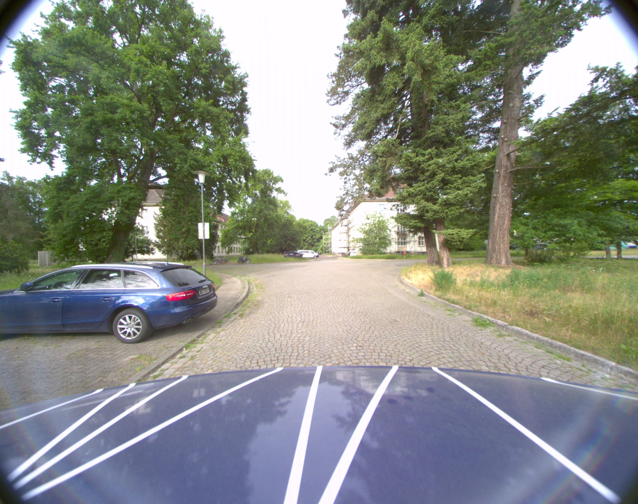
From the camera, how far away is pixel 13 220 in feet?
185

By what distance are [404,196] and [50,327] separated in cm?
1230

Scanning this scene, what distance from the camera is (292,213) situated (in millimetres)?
77181

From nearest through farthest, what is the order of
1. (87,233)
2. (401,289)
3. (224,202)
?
(401,289) < (87,233) < (224,202)

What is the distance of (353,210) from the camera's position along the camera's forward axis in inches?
2195

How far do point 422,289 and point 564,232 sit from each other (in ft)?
22.5

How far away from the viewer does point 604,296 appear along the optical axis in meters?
5.93

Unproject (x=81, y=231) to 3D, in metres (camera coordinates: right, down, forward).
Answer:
(-16.22, -1.55, 15.19)

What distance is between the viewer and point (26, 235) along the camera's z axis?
198ft

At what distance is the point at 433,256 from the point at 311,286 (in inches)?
327

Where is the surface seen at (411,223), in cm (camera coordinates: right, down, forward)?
(523, -176, 1288)

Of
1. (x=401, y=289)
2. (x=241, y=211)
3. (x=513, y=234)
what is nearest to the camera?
(x=401, y=289)

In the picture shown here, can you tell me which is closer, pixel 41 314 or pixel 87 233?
pixel 41 314

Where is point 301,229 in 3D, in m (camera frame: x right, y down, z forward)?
(-5.94, -7.78, 70.49)

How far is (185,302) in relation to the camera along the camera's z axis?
4.37 meters

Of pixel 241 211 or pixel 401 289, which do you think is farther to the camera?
pixel 241 211

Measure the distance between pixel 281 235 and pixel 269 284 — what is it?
56772mm

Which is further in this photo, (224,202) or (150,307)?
(224,202)

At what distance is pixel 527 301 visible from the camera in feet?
17.5

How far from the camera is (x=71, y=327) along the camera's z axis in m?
3.93

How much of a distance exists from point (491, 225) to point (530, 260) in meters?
6.31

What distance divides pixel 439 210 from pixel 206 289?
10575mm

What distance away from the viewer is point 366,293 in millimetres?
8742
